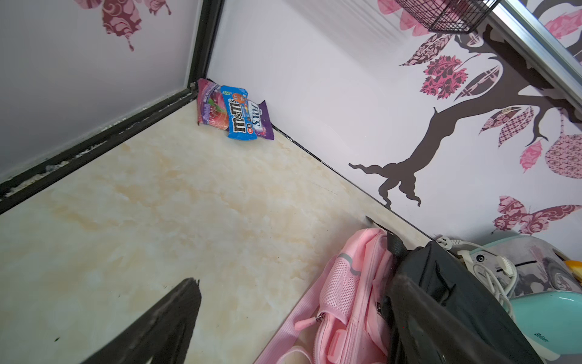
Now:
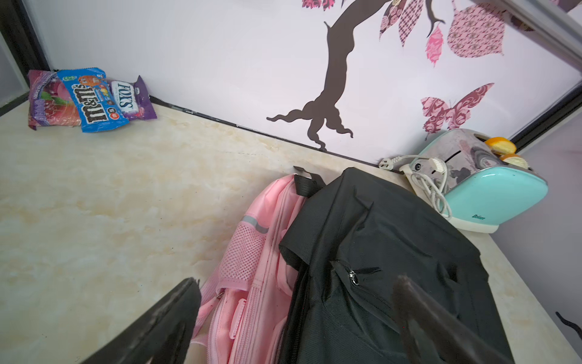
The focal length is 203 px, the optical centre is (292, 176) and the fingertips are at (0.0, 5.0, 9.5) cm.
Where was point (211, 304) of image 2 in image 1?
[310, 322]
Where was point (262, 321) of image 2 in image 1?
[355, 358]
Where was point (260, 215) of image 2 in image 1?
[354, 257]
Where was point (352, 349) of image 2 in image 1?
out of view
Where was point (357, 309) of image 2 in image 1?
out of view
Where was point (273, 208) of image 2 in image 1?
[362, 254]
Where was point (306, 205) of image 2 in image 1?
[403, 266]
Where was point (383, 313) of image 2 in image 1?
out of view
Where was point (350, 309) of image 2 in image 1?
out of view
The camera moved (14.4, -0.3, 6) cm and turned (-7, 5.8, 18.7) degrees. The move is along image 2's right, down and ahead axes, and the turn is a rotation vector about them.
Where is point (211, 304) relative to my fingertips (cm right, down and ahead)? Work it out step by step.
In image 1: (310, 322)
Lens distortion: small
With the camera's turn undone = (310, 322) rotated by (7, -5.8, -18.7) degrees = (327, 277)
Shift in x = 327 - 211 = 116 px
Pixels from centre = 327 - 292 = 35 px
Depth = (focal length * move right - pixels from centre * move ahead) / shift = (203 * 14.4 - 35 * 6) / 116 = (2923.2 - 210) / 116 = 2713.2 / 116 = 23.4 cm
Right of the camera ≈ -9.3 cm
Down from the camera ≈ 13.9 cm
Offset = (right, down, depth) - fingertips = (-9.3, 13.9, 23.4) - (0.0, 5.0, 9.5) = (-9.3, 8.9, 13.9) cm
Between the fingers? no
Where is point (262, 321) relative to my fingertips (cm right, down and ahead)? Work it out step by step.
In image 1: (355, 358)
Lens distortion: small
With the camera's turn undone = (355, 358) rotated by (7, -5.8, -18.7) degrees = (373, 290)
Shift in x = 373 - 262 = 111 px
Pixels from centre = 373 - 292 = 81 px
Depth = (focal length * move right - pixels from centre * move ahead) / shift = (203 * 14.4 - 81 * 6) / 111 = (2923.2 - 486) / 111 = 2437.2 / 111 = 22.0 cm
Right of the camera ≈ -3.3 cm
Down from the camera ≈ 14.7 cm
Offset = (right, down, depth) - fingertips = (-3.3, 14.7, 22.0) - (0.0, 5.0, 9.5) = (-3.3, 9.7, 12.5) cm
Between the fingers? no
